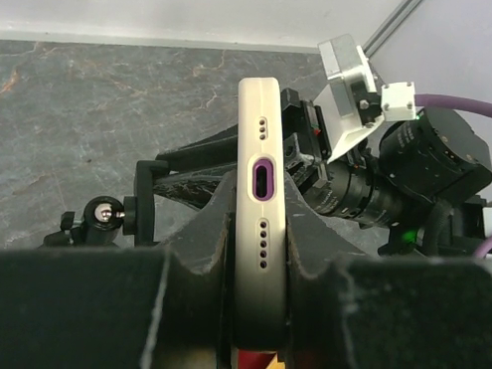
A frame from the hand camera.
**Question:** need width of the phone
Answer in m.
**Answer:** 0.011 meters.

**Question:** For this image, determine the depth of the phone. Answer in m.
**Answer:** 0.089 meters.

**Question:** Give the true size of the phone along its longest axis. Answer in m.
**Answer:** 0.069 meters.

